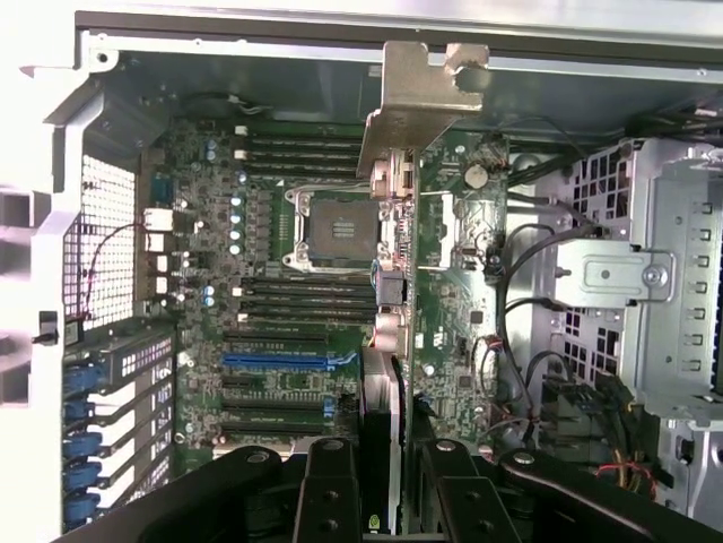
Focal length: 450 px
As far as I can tell, the motherboard near 452,287 is 391mm from the camera.
The distance from the camera to the point at 325,117 is 371mm.
From the lens, the point at 644,325 is about 317mm away.
From the lens, the point at 276,86 is about 300mm away.
The distance between the lens and the point at 235,289 is 367mm.
